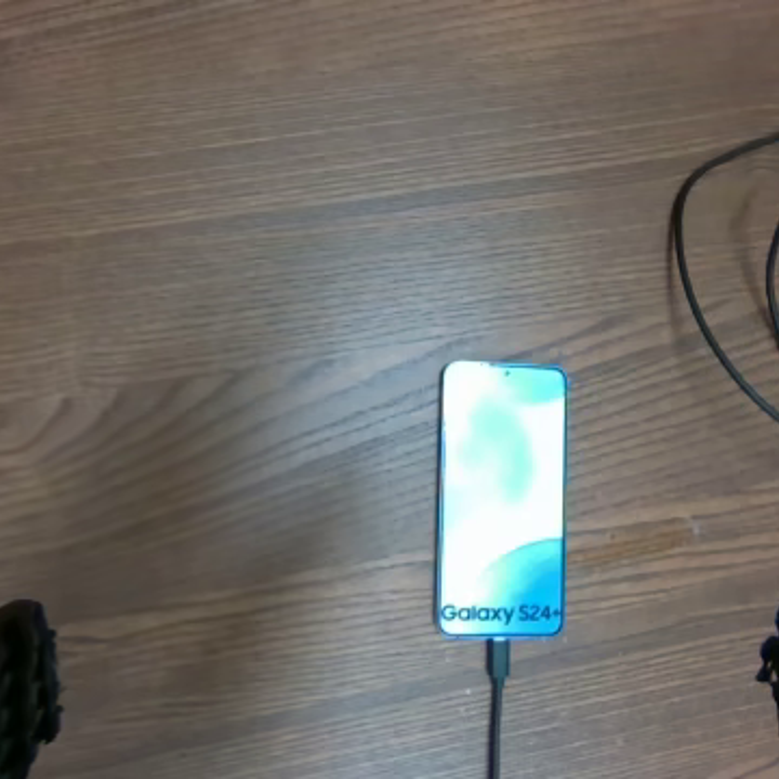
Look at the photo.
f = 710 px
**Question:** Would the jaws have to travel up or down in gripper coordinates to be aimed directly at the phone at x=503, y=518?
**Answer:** down

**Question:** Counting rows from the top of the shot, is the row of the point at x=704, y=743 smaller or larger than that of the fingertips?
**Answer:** larger

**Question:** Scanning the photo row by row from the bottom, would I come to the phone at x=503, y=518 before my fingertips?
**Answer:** no

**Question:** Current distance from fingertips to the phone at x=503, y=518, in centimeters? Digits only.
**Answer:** 32

